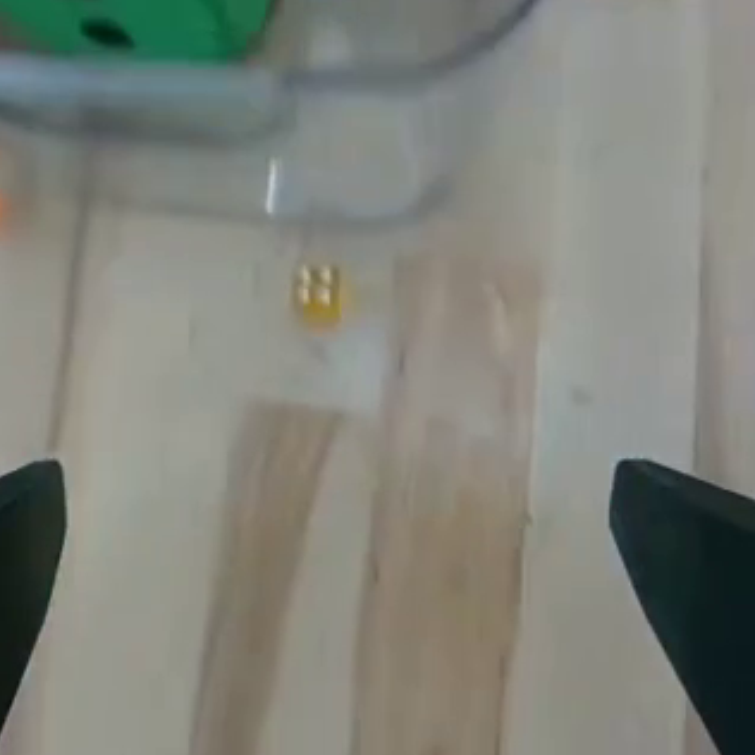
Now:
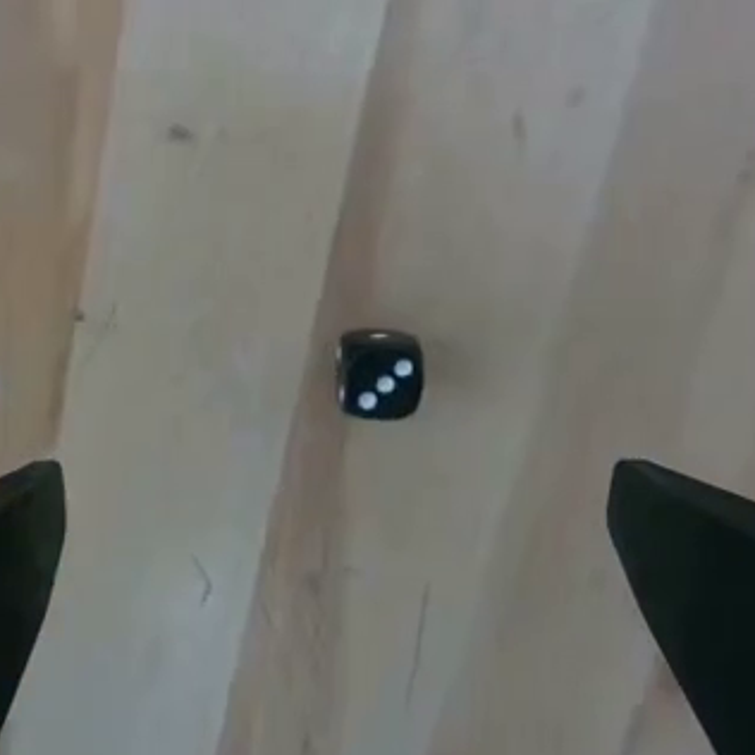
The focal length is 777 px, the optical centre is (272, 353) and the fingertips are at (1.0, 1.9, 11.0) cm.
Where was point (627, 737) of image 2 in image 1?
out of view
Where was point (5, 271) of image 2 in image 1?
[477, 494]
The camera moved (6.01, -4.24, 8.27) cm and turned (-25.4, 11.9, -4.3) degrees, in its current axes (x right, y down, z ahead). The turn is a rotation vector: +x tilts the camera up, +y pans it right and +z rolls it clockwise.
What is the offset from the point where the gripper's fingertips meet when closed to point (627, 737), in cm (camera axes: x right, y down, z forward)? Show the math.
Match in image 1: out of view, so can't triangulate
Estimated depth ≈ 17.3 cm
Right of the camera ≈ 8.0 cm
Down from the camera ≈ 8.7 cm
Offset = (right, down, depth) − fingertips = (8.0, 8.7, 17.3) − (1.0, 1.9, 11.0) = (7.0, 6.8, 6.3) cm
If I closed now, would that point be between the fingertips? no
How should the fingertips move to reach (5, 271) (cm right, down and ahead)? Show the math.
Match in image 1: (477, 494)
Lens distortion: small
Without the rotation = (477, 494) rotated by (25.4, -11.9, 4.3) degrees = (313, 152)
Shift in x = 313 − 5 = 308 px
Pixels from centre = 313 − 272 = 41 px
Depth = (focal length × move right − pixels from centre × move ahead) ÷ shift = (777 × 6.01 − 41 × 8.27) ÷ 308 = (4669.77 − 339.07) ÷ 308 = 4330.7 ÷ 308 = 14.1 cm
Right of the camera = (x − centre x) × depth ÷ focal length = (5 − 272) × 14.1 ÷ 777 = -4.8 cm
Down from the camera = (y − centre y) × depth ÷ focal length = (271 − 353) × 14.1 ÷ 777 = -1.5 cm
Offset = (right, down, depth) − fingertips = (-4.8, -1.5, 14.1) − (1.0, 1.9, 11.0) = (-5.8, -3.4, 3.1) cm
If I closed now, would that point be between the fingertips? no
